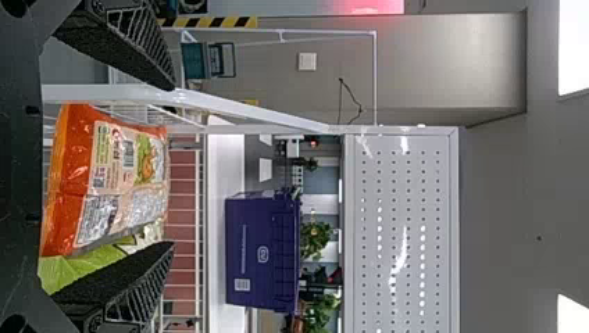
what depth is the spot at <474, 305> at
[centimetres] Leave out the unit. 260.7
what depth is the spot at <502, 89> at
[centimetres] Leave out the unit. 205.7
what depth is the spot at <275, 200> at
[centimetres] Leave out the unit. 134.0
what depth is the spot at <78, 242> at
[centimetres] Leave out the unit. 31.0
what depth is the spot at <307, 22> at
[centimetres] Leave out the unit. 214.6
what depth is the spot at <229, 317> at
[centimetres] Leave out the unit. 143.4
